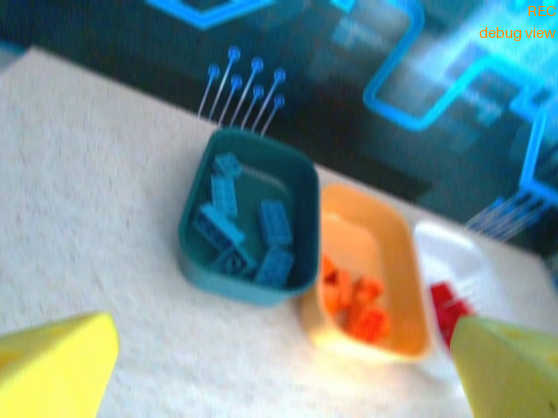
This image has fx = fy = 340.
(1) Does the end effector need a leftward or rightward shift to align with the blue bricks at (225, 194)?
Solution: left
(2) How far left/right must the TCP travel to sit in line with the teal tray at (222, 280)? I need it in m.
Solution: 0.061 to the left
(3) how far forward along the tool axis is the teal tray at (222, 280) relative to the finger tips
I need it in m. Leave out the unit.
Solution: 0.200
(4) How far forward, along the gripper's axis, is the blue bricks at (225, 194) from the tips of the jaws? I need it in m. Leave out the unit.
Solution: 0.345
